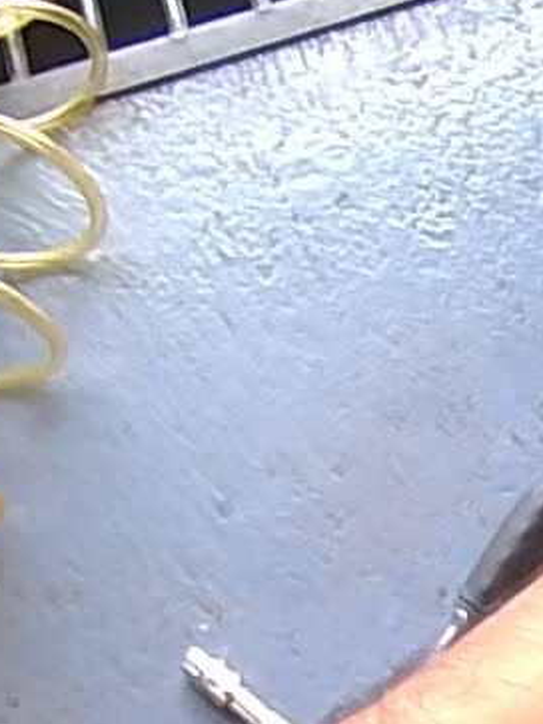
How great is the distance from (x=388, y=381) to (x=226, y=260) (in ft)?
0.371

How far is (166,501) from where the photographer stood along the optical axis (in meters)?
0.609

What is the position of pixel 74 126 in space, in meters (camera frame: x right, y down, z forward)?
(-0.113, -0.137, 0.655)

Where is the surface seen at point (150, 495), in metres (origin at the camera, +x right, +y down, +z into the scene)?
(-0.062, 0.069, 0.610)

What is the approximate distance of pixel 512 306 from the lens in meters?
0.597

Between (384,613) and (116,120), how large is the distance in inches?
12.38

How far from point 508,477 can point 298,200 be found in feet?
0.630

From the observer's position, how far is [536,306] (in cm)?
59.5

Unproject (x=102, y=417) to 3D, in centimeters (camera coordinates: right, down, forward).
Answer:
(-8.9, 2.9, 61.9)

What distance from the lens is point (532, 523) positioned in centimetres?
54.5

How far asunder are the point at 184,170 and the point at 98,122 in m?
0.060

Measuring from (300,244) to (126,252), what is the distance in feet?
0.319

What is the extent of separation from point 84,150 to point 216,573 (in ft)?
0.819

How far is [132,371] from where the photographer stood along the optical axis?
624 millimetres

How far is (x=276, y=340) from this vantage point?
61.3 cm

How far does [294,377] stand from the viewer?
60.7cm

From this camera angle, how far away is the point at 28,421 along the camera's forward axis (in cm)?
62.5

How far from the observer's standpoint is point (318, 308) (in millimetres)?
613

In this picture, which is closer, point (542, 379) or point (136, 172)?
point (542, 379)
